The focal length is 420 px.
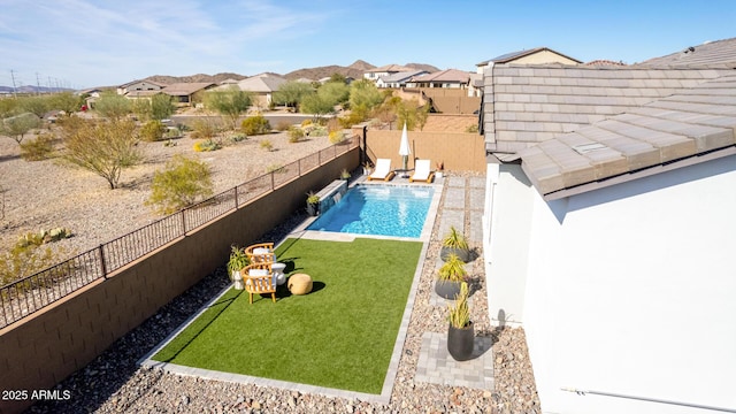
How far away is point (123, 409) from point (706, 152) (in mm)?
9161

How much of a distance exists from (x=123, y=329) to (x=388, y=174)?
1696 cm

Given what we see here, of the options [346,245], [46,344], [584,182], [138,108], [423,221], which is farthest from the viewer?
[138,108]

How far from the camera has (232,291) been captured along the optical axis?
11.2 meters

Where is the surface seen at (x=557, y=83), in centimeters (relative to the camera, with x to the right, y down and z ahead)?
(440, -288, 972)

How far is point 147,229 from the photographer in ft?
43.9

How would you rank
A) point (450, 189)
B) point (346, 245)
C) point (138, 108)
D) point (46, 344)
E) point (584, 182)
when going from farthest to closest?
point (138, 108) → point (450, 189) → point (346, 245) → point (46, 344) → point (584, 182)

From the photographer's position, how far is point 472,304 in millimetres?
10258

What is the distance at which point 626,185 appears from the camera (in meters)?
5.35

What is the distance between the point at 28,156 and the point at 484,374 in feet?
111

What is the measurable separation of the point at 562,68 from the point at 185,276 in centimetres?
1088

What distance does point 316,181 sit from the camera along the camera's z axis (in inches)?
798

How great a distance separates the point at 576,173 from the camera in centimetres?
514

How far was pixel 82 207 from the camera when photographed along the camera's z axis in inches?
663

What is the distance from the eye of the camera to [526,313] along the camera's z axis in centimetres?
872

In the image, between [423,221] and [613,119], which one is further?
[423,221]

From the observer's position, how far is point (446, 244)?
12.8 metres

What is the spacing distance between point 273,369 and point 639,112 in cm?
864

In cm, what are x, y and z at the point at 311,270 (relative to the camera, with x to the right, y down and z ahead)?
(-169, 189, 1236)

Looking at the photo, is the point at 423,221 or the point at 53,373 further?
the point at 423,221

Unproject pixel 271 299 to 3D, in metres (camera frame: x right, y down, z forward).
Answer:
(-2.46, 2.38, 10.71)

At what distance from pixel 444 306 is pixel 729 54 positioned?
33.8ft

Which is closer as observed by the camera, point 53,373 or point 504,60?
point 53,373
